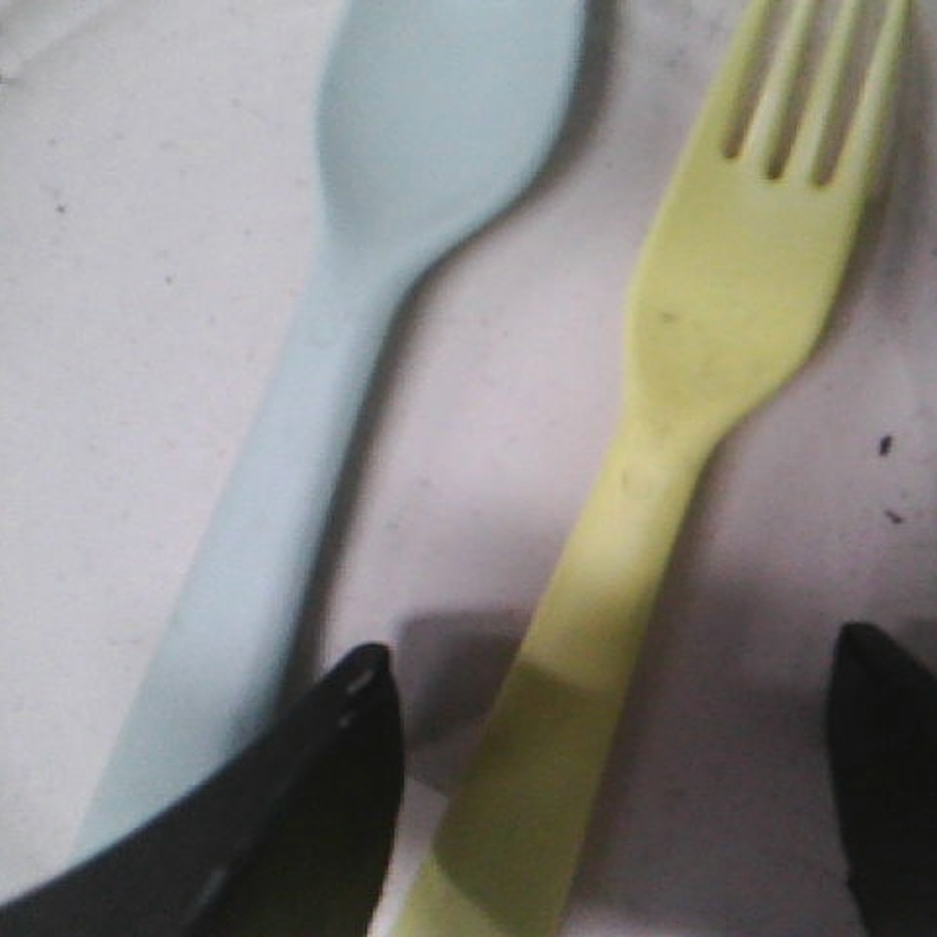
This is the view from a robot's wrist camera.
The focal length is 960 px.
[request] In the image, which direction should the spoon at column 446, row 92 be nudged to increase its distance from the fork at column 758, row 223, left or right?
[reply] left
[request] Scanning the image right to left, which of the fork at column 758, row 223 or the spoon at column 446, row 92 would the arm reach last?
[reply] the spoon
